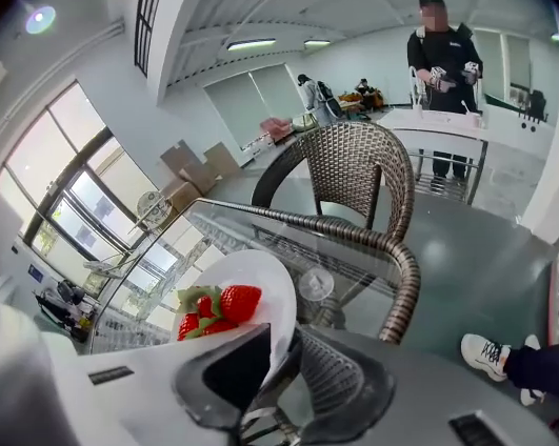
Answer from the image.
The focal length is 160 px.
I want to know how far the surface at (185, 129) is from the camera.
About 3.12 m.
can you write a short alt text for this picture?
a tilted view past a robot gripper of red strawberries on a white plate, with a wicker chair and a person standing in the background.
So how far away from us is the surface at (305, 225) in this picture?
Depth: 0.19 m.
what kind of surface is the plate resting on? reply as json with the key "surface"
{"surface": "glass-topped table with a woven wicker edge"}
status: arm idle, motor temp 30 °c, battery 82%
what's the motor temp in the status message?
30 °c
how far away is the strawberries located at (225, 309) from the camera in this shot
0.14 m, roughly.
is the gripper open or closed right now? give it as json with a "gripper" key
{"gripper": "open"}
